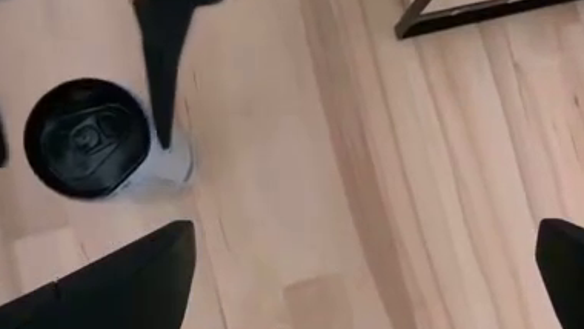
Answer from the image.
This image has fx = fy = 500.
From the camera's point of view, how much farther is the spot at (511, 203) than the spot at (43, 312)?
Approx. 32.9 cm
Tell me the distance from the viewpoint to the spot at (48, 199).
Approx. 37.7 cm
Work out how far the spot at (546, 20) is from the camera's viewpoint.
Approx. 40.8 cm
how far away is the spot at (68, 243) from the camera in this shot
Approx. 37.6 cm
